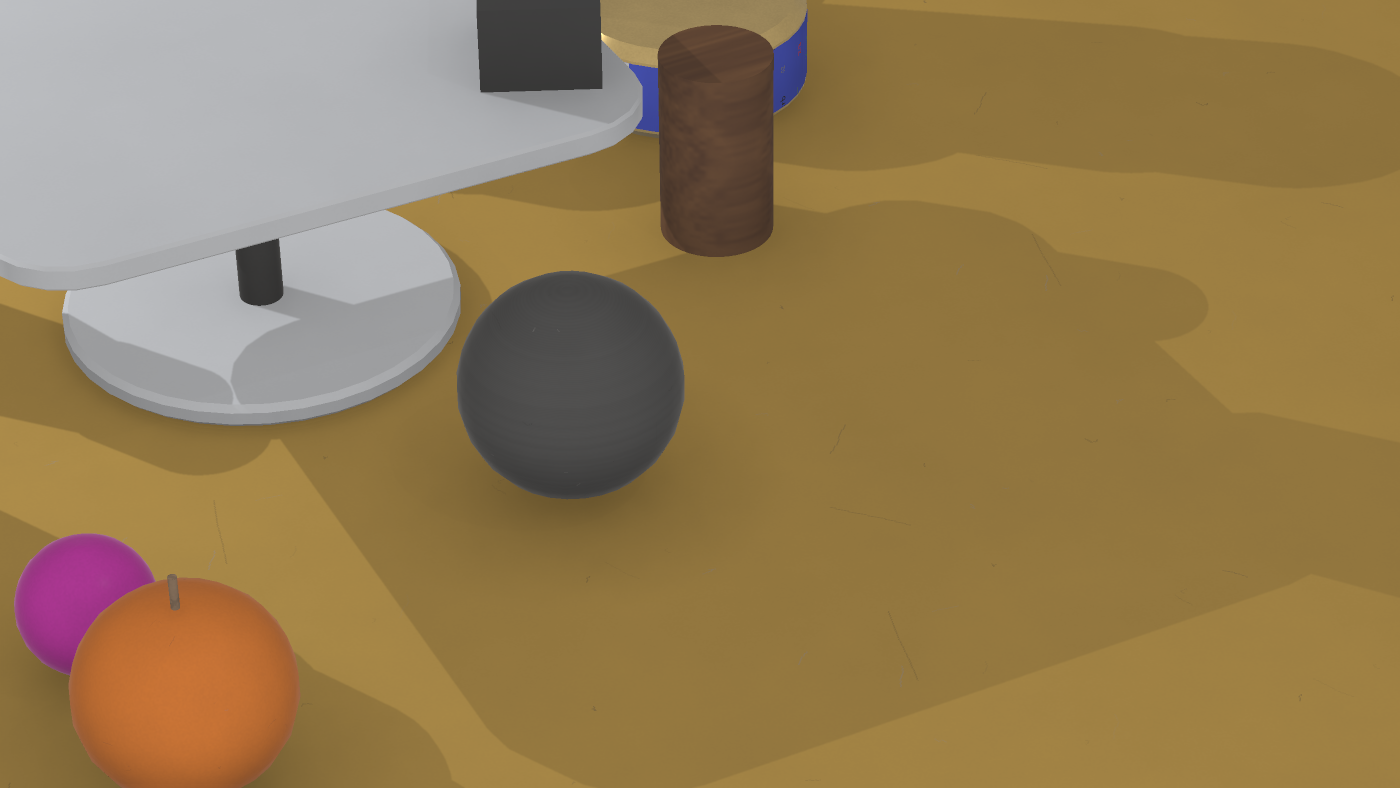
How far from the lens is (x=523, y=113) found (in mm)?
1111

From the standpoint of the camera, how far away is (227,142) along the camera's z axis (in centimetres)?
109.9

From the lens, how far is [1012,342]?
1178mm

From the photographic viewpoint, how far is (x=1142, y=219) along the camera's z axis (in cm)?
123.6

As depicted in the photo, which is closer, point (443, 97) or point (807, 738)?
point (807, 738)

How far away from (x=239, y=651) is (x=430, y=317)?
0.224 meters

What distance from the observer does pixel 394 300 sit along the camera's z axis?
118.6 cm

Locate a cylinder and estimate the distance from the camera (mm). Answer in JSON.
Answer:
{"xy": [716, 140], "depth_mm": 1194}

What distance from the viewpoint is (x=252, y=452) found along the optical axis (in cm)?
113.3

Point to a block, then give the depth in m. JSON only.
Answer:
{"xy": [539, 45], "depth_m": 1.113}

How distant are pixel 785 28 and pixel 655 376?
0.761ft

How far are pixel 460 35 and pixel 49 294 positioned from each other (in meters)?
0.166

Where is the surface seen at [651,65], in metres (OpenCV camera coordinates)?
(-0.016, -0.110, 1.260)

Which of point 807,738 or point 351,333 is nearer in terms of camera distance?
point 807,738

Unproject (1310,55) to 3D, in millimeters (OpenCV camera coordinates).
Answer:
(215, -119, 1322)

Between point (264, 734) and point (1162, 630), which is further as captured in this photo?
point (1162, 630)

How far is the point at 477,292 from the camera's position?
1.204 meters

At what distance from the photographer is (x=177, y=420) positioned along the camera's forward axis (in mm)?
1147

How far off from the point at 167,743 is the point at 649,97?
1.224 feet
